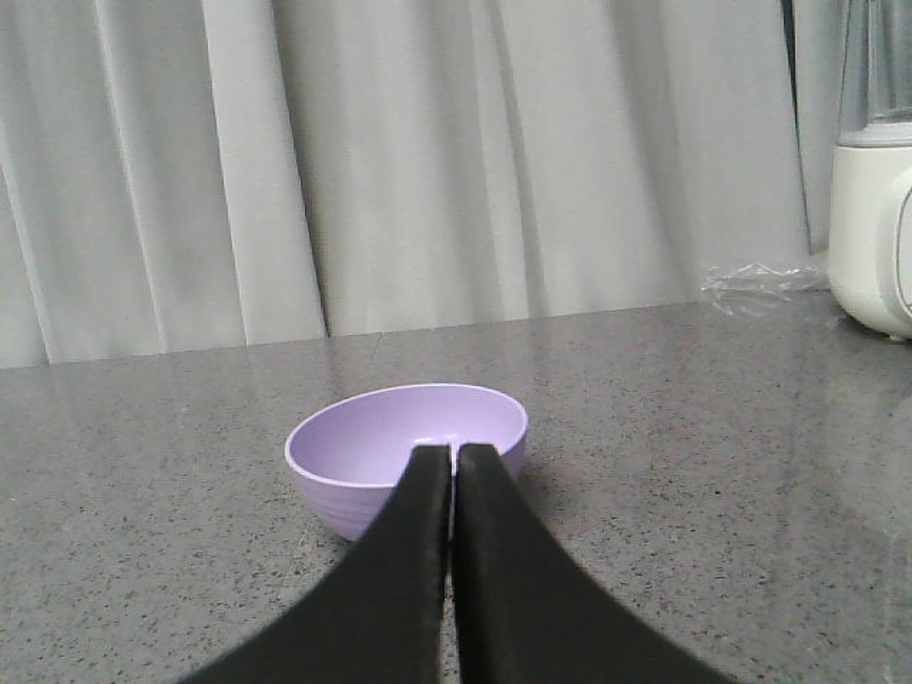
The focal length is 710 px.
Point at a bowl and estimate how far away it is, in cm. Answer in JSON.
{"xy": [375, 453], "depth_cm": 43.8}
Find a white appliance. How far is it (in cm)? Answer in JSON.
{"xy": [872, 215], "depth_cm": 58.1}
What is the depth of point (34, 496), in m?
0.49
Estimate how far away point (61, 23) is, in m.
0.76
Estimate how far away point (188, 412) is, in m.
0.63
